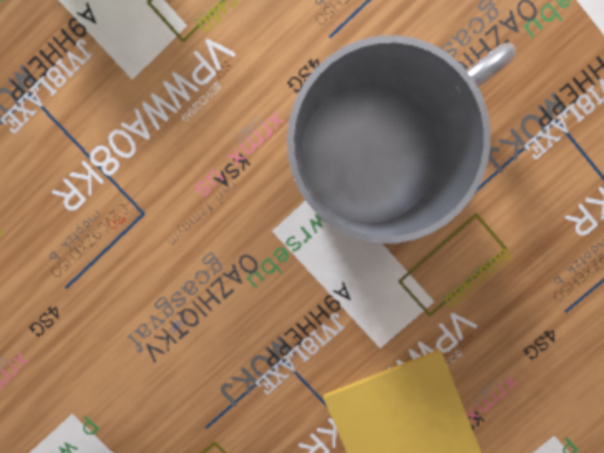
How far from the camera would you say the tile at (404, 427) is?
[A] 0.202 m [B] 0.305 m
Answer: B
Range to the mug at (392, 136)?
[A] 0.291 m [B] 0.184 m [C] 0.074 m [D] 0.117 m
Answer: A
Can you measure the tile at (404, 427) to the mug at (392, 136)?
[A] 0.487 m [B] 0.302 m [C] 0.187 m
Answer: C
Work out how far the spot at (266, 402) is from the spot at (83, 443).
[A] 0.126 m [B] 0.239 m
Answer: A
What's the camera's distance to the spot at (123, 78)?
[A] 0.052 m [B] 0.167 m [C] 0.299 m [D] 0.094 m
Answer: C
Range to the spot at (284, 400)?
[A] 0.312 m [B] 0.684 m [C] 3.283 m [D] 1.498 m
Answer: A
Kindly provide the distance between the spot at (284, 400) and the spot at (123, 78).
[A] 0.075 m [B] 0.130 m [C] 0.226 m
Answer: C
